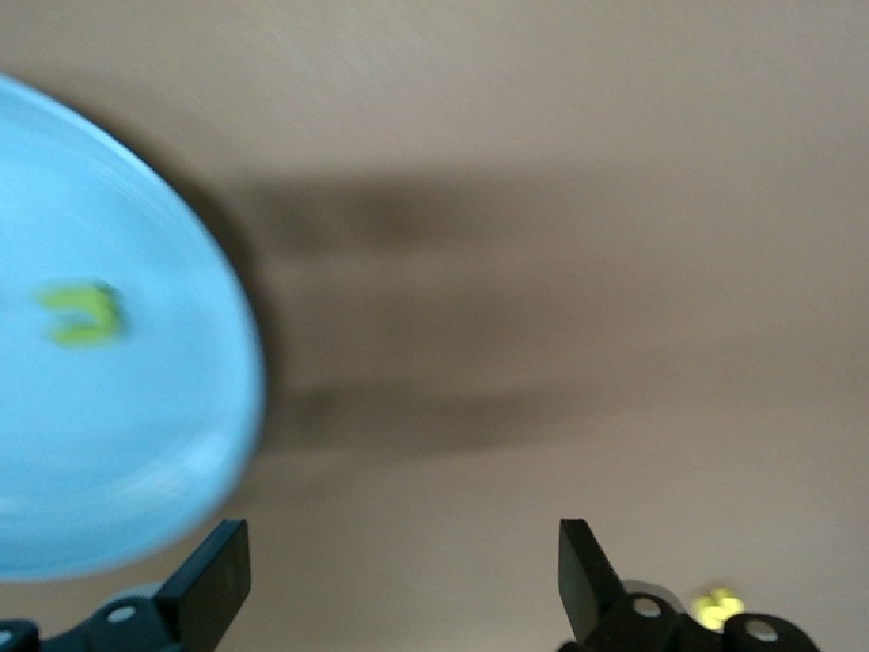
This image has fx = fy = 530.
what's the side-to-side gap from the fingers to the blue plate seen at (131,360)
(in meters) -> Left by 0.113 meters.
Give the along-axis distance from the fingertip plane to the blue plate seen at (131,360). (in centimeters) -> 5.0 centimeters.
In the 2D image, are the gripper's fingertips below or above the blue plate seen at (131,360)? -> Below.
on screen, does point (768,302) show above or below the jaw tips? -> Above.
